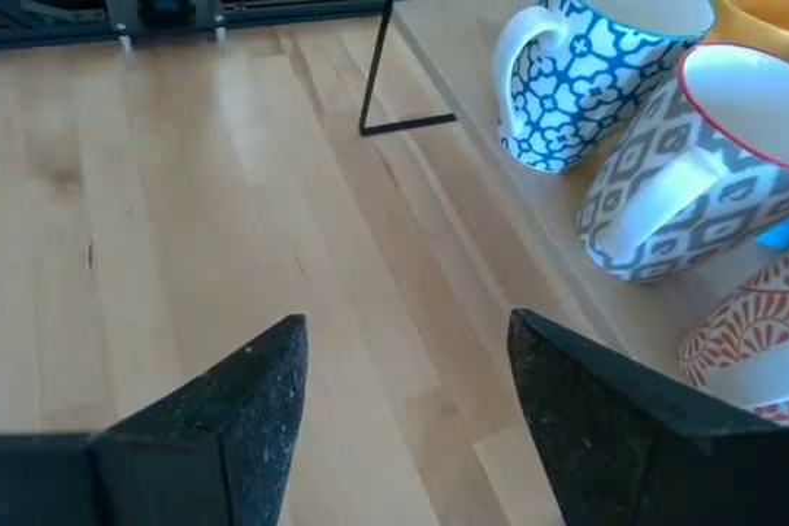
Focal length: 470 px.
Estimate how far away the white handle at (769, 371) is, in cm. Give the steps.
Physical size ≈ 2.0 cm
Edge pixels: (764, 351), (778, 402)
Apparent size = √((778 - 764)² + (402 - 351)²) = 53 px
Depth = focal length × physical size / apparent size = 470 × 2.0 / 53 = 17.7 cm
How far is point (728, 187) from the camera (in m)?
0.195
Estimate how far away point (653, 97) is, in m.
0.221
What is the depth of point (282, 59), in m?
0.562
